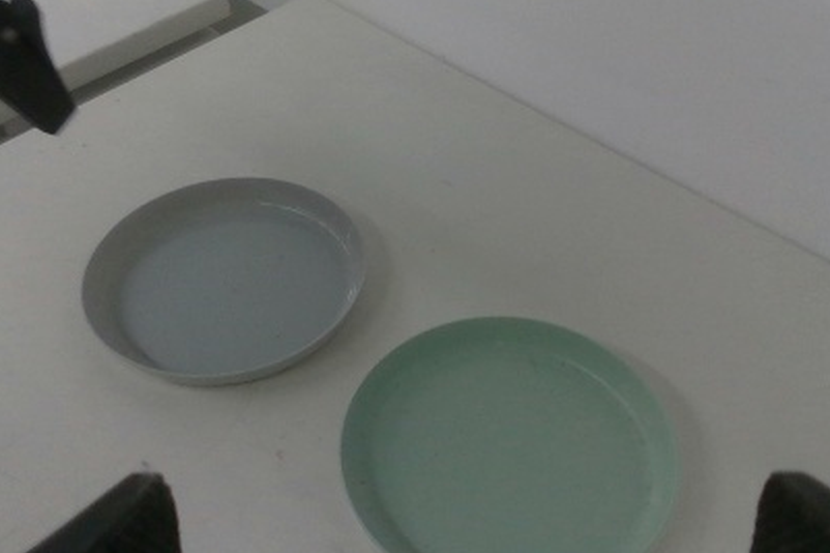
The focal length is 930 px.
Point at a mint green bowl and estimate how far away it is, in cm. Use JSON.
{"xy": [512, 460], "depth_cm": 53.8}
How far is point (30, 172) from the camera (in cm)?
71.8
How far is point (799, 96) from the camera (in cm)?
58.8
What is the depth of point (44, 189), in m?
0.705
